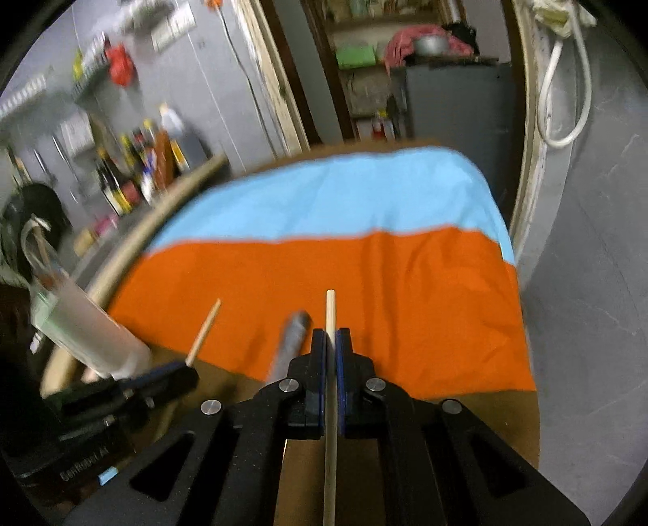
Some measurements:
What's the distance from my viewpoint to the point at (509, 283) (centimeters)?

18.0 cm.

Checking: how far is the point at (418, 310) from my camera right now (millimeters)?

177 mm.

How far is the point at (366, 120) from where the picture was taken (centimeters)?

160.4 cm.

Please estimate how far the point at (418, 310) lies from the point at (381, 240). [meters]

0.079 m.

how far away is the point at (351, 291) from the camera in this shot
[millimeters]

204 mm.

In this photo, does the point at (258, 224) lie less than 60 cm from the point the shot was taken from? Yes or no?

Yes.

